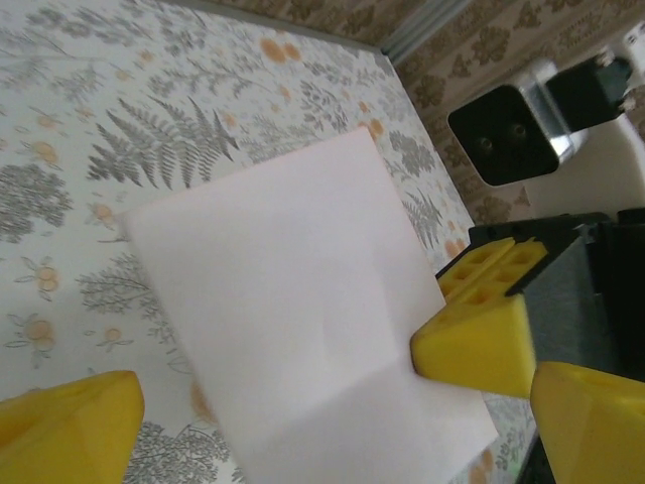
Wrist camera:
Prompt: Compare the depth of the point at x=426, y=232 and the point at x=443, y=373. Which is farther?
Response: The point at x=426, y=232.

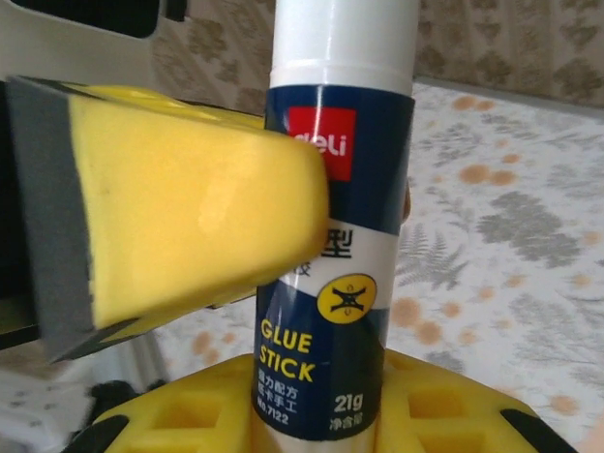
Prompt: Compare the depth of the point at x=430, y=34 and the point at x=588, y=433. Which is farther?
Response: The point at x=430, y=34.

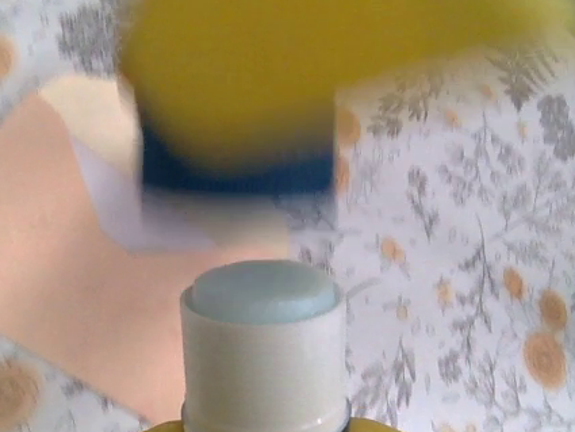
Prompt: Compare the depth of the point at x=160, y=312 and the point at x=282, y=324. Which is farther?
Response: The point at x=160, y=312.

